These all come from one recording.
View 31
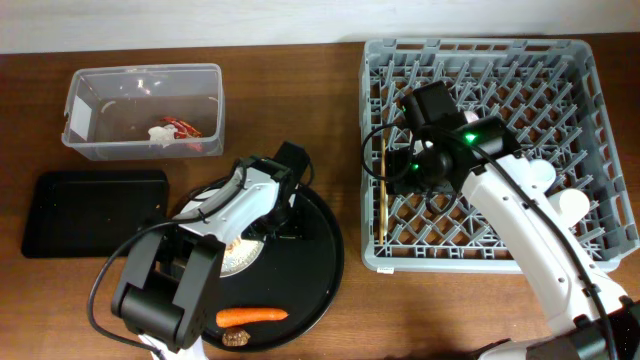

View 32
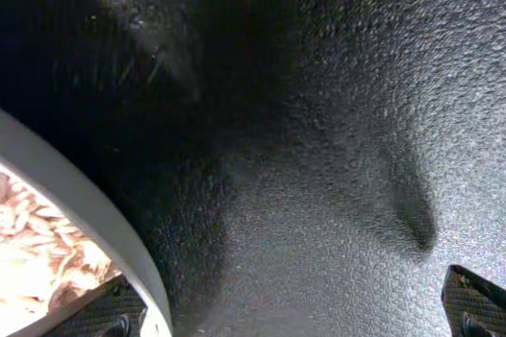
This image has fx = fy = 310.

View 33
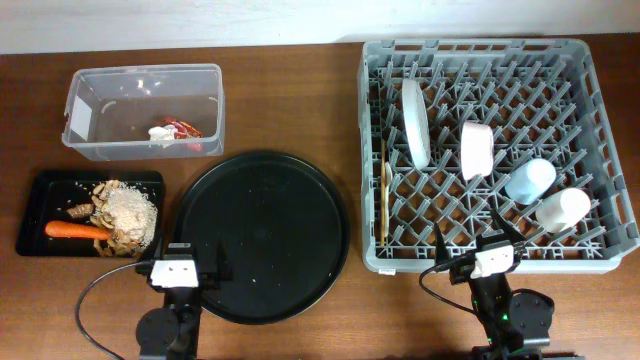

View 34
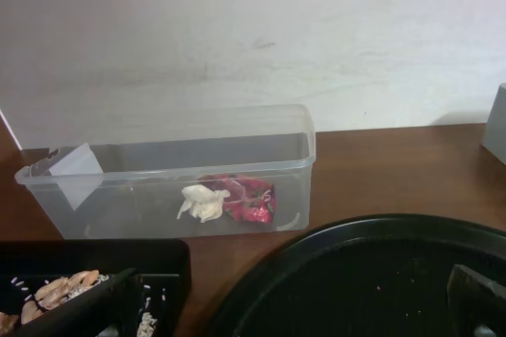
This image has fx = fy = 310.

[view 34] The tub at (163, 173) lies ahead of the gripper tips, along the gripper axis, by 20.6 cm.
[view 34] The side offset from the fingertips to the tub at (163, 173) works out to 13.3 cm left.
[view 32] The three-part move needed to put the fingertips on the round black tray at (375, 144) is 2.1 cm right, 4.4 cm up and 0.4 cm forward.
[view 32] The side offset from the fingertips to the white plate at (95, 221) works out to 4.4 cm left.
